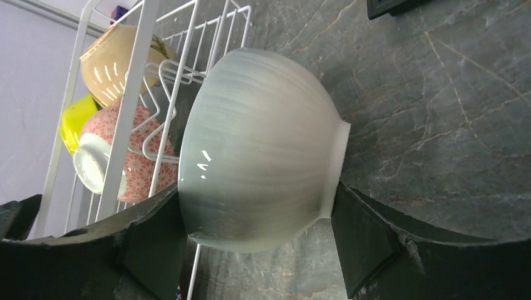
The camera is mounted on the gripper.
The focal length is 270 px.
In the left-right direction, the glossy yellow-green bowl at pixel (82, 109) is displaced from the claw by twenty-two centimetres to the left.
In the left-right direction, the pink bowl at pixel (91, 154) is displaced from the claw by sixteen centimetres to the left.
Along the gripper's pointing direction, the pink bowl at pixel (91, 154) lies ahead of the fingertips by seven centimetres.
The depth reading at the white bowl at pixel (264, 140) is eleven centimetres.
